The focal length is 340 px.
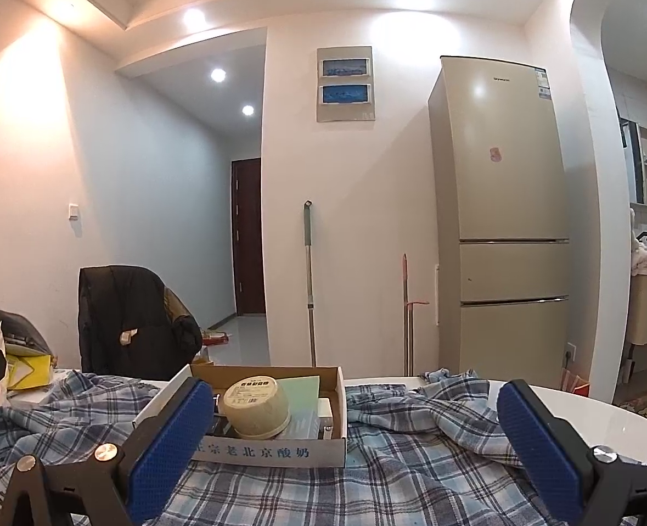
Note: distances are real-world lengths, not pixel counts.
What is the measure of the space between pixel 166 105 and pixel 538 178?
314.6cm

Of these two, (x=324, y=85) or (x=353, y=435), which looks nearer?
(x=353, y=435)

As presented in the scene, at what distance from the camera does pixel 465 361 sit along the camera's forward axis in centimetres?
125.4

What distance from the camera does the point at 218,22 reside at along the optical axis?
1.746 metres

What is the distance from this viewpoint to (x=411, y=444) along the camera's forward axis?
32.7cm

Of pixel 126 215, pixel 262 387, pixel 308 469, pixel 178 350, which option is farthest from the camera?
pixel 126 215

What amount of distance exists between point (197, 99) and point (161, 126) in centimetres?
49.7

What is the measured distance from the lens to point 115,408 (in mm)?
379

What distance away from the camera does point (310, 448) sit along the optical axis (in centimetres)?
29.4

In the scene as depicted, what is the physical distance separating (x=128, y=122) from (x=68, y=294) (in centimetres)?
143.1

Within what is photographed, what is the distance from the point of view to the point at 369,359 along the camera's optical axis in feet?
5.785

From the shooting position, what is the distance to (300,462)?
11.68 inches

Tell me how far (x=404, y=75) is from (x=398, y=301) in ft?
4.215

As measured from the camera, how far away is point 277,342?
182.8 cm

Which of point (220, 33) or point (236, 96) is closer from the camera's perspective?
point (220, 33)

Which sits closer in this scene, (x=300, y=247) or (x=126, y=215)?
(x=300, y=247)

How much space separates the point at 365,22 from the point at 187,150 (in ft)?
7.723

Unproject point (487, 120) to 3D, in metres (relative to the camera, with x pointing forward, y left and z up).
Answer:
(1.177, -0.655, 0.596)

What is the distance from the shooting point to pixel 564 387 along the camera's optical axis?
1.261m

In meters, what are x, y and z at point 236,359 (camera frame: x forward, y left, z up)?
(2.768, 0.765, -0.824)

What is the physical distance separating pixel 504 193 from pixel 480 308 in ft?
1.563

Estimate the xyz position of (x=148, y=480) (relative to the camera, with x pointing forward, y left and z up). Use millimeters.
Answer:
(63, 45, -52)

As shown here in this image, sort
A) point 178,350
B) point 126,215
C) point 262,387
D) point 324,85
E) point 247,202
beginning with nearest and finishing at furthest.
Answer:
point 262,387 → point 178,350 → point 324,85 → point 126,215 → point 247,202
